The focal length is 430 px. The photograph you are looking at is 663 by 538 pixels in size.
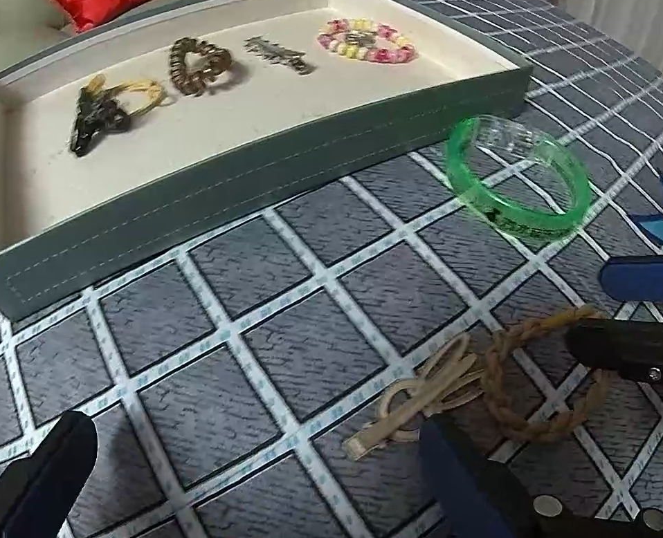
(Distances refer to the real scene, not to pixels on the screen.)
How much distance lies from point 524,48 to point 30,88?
39.4 cm

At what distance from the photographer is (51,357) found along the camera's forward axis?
0.126 meters

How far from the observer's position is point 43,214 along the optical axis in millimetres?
164

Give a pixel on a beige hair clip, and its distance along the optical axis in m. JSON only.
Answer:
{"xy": [418, 398], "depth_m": 0.126}

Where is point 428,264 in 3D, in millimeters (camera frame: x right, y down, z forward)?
(37, -2, 159)

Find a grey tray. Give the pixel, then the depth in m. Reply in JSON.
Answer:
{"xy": [252, 184], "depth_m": 0.157}

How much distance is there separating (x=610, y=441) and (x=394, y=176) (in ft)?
0.460

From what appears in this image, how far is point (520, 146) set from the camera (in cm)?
20.3

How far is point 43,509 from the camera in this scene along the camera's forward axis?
0.065 m

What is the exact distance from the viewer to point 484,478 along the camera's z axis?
0.264 ft

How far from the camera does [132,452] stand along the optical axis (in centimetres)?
10.9

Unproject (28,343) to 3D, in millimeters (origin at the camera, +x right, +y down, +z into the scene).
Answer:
(-112, 27, 128)

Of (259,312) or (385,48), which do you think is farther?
(385,48)

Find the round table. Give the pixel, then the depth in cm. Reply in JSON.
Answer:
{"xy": [182, 377], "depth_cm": 12.6}

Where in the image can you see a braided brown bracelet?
(546, 377)

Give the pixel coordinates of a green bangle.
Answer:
[518,177]

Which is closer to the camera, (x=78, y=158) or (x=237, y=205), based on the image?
(x=237, y=205)

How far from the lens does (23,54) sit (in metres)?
0.470

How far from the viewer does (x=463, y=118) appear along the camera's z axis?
0.201 metres

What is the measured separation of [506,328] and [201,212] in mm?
119

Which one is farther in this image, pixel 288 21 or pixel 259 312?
pixel 288 21

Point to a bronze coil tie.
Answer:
[199, 63]

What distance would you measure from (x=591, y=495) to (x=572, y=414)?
0.095ft
